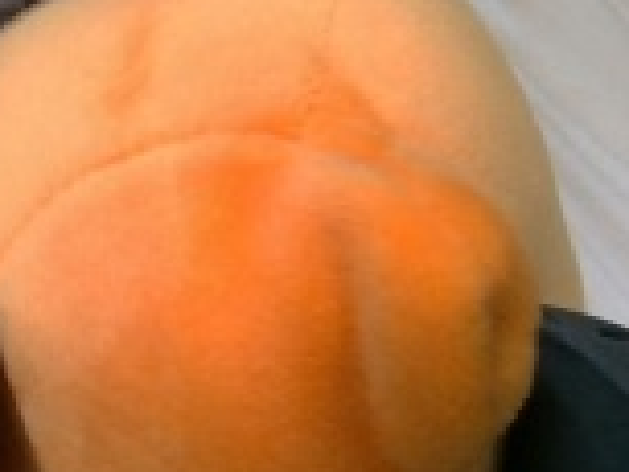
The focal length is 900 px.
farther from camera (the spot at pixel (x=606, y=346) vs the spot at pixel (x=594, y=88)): spot at pixel (x=594, y=88)
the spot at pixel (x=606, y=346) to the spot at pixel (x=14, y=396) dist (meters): 0.058
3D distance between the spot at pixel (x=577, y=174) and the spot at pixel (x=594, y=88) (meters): 0.035
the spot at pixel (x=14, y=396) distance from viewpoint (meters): 0.087
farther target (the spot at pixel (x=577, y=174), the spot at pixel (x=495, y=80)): spot at pixel (x=577, y=174)
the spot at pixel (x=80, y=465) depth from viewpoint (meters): 0.083
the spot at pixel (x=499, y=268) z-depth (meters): 0.085
